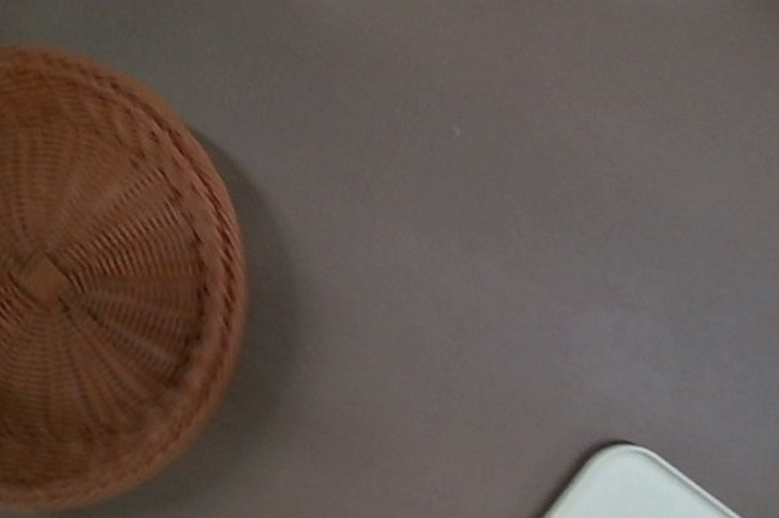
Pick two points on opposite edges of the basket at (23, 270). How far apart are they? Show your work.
Physical size ≈ 29.4 cm
Opposite edges: (20, 49), (20, 509)
Size in pixels = 509 − 49 = 460 px
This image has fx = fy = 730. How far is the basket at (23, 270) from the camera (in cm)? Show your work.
Distance = focal length × physical size ÷ size in pixels = 730 × 29.4 ÷ 460 = 46.7 cm
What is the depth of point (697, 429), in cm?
51.4
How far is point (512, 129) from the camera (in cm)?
50.0
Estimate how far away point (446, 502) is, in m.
0.523
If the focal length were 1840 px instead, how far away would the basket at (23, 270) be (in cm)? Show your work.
Distance = focal length × physical size ÷ size in pixels = 1840 × 29.4 ÷ 460 = 117.6 cm
